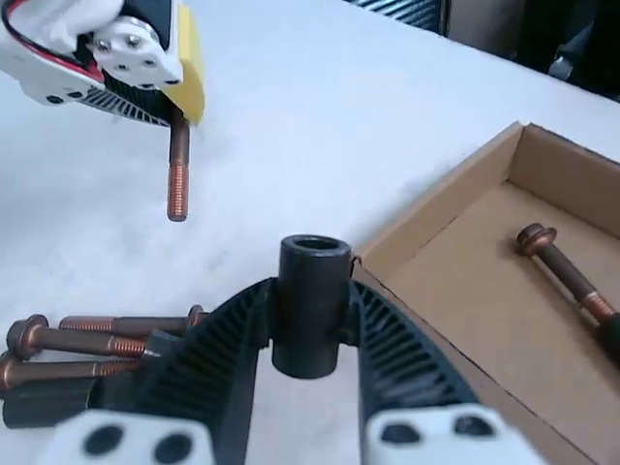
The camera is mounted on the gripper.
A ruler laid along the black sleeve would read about 4.2 cm.
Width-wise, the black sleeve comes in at 2.1 cm.
